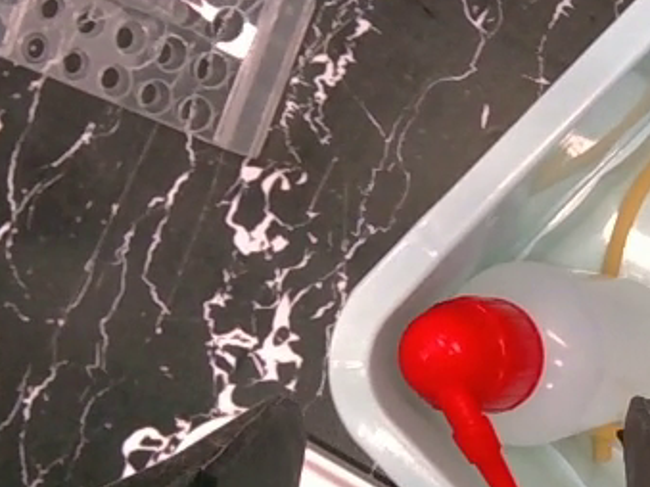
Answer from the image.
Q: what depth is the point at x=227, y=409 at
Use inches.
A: 15.4
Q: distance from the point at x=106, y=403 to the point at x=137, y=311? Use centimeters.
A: 4.6
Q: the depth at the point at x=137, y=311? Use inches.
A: 16.0
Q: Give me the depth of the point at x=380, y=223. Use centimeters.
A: 37.3
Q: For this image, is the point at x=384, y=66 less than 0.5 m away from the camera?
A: yes
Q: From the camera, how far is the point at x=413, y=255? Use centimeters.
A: 22.0
